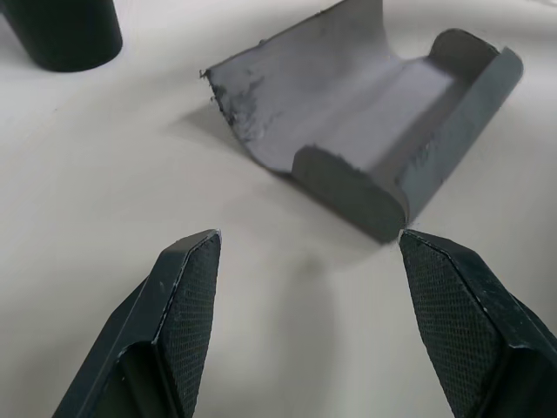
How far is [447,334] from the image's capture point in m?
0.075

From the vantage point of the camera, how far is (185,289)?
0.237 ft

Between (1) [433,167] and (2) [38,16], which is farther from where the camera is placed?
(2) [38,16]

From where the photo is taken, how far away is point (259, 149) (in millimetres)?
181

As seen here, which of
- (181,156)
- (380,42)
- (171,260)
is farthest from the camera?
(380,42)

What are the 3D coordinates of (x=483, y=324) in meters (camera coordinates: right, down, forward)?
(0.037, 0.021, 0.063)

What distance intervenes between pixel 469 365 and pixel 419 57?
23.8 centimetres

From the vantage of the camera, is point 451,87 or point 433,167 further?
point 451,87

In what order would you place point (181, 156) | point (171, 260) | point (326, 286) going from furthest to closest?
point (181, 156) > point (326, 286) > point (171, 260)

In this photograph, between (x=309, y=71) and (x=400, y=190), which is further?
(x=309, y=71)

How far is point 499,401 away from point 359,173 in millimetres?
92

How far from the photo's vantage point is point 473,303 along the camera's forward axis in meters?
0.066

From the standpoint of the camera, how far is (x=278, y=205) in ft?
0.524

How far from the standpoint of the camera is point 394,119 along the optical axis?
8.05 inches

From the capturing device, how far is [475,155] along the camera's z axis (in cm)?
18.8

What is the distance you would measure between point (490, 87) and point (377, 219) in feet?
0.343

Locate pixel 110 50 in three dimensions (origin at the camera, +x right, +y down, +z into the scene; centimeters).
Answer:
(-11.3, -10.8, 22.9)

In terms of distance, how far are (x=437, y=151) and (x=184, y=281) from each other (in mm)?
125

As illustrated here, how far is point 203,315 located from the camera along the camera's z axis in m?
0.082

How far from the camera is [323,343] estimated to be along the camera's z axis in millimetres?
120

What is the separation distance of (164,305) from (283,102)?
15.7 centimetres

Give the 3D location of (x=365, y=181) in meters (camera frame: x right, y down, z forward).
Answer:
(0.035, -0.012, 0.139)
